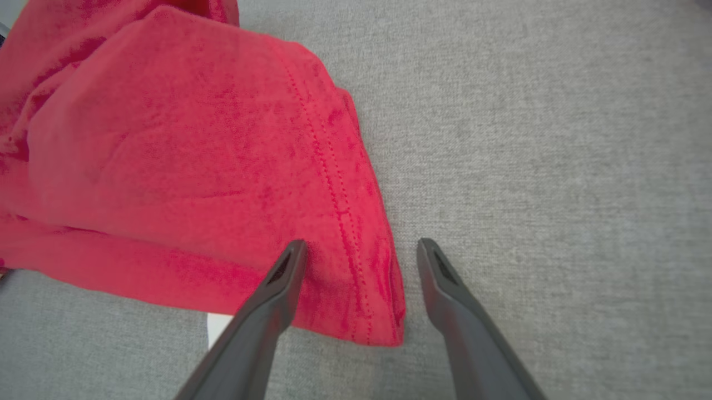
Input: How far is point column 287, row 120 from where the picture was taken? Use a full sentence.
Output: The camera's distance to point column 287, row 120 comes out to 10.6 centimetres.
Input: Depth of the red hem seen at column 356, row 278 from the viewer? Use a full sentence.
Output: The distance from the camera to the red hem seen at column 356, row 278 is 9.5 centimetres.
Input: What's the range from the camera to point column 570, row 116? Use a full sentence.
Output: Along the camera's viewing axis, point column 570, row 116 is 10.0 centimetres out.
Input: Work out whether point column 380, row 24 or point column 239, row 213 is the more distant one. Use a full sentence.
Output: Between point column 380, row 24 and point column 239, row 213, the greater distance from the camera belongs to point column 380, row 24.
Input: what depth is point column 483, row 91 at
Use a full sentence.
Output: In this image, the depth of point column 483, row 91 is roughly 11.4 centimetres.
